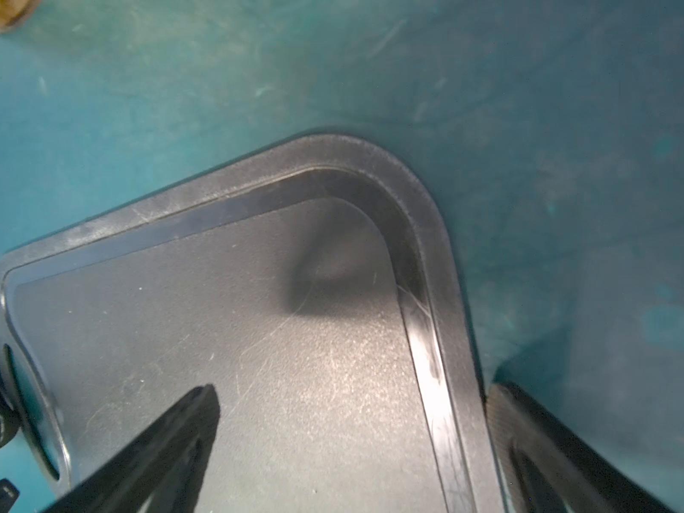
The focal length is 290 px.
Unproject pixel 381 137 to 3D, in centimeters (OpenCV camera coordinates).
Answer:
(1.3, -3.7, 9.5)

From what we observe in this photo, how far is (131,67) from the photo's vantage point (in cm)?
12.3

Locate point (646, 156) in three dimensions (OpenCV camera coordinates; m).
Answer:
(0.080, -0.024, 0.074)

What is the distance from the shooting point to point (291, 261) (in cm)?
11.5

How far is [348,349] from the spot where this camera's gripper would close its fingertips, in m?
0.023

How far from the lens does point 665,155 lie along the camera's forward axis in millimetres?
72

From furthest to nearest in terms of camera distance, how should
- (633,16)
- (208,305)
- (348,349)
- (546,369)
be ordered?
(208,305)
(348,349)
(546,369)
(633,16)

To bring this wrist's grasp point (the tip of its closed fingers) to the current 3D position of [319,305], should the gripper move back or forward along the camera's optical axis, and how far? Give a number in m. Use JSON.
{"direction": "forward", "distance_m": 0.019}

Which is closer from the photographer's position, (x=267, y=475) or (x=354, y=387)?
(x=354, y=387)

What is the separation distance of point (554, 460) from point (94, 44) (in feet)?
0.719

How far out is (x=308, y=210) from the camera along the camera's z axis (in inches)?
4.27

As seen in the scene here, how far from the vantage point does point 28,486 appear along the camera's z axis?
240 mm

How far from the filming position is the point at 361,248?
0.104 m

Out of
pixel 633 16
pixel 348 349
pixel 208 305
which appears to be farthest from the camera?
pixel 208 305

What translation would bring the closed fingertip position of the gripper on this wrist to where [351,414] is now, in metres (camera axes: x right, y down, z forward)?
(-0.002, 0.011, 0.022)

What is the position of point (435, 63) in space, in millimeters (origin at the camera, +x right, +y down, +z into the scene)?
(28, -55, 85)

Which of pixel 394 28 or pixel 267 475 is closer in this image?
pixel 394 28

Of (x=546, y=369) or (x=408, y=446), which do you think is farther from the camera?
(x=408, y=446)

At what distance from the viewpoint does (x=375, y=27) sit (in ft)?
0.290

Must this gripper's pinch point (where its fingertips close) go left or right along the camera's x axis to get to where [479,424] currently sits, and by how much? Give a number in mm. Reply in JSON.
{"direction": "right", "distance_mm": 43}

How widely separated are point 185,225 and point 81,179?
0.070 m

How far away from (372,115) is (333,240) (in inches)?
1.65

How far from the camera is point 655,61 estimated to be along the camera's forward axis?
0.228 ft

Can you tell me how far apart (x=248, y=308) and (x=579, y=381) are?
0.121 meters

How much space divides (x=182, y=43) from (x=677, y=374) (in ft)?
0.640

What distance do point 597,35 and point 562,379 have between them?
3.59 inches

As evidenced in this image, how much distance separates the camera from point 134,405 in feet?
0.554
